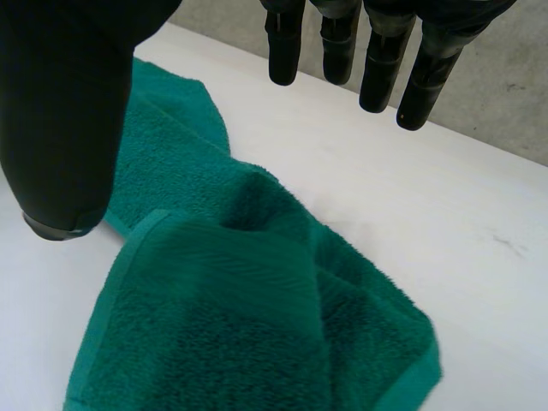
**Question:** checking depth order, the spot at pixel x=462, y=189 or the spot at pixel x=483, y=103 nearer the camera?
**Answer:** spot at pixel x=462, y=189

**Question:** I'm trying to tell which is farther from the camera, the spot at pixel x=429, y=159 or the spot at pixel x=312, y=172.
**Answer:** spot at pixel x=429, y=159

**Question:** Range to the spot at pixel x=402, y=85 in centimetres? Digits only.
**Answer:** 67.0

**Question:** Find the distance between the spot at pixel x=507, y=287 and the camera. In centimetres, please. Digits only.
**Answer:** 29.0

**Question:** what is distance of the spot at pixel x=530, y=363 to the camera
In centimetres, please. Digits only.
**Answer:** 23.1

